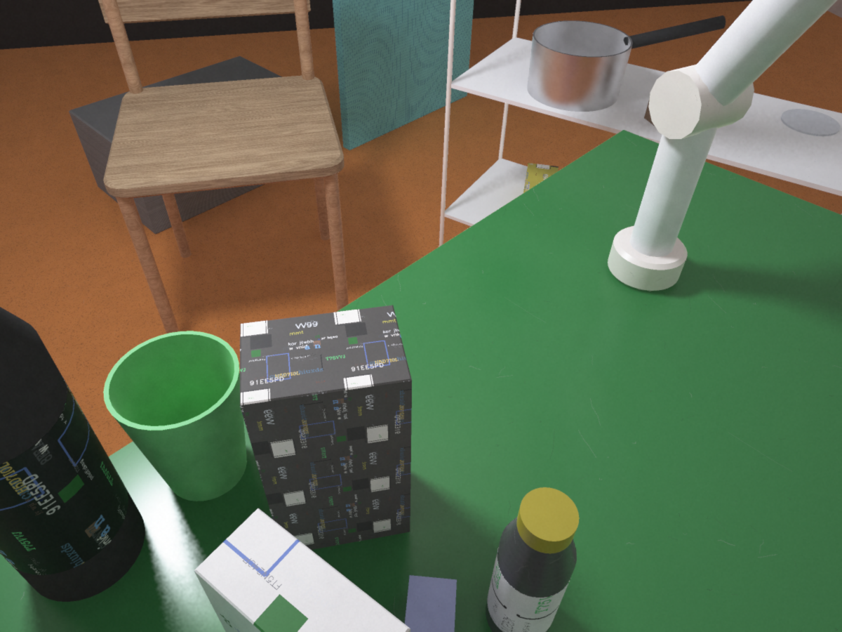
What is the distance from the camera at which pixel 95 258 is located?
1701 mm

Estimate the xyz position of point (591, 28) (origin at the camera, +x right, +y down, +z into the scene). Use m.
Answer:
(0.312, -0.524, 1.150)

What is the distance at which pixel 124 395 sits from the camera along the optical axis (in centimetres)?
42.5

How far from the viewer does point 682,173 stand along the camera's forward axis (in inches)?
22.16

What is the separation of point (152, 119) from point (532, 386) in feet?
3.63

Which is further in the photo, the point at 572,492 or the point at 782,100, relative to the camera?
the point at 782,100

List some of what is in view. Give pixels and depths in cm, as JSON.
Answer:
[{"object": "cup", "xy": [179, 395], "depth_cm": 47.0}, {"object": "box", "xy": [330, 423], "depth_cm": 34.5}]

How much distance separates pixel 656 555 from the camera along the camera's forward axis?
0.44 metres

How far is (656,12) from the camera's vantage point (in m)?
3.21

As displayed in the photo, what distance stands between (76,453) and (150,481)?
0.13 m

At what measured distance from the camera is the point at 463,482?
1.571 ft

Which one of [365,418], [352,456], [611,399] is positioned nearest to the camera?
[365,418]

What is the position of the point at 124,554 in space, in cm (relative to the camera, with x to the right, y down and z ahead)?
(-19.6, 15.7, 41.6)

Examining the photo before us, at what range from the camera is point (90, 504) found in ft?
1.22

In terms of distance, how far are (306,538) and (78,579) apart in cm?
14.2

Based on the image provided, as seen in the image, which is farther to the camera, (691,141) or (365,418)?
(691,141)

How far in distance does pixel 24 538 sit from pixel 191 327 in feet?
3.99

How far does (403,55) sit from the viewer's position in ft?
6.88
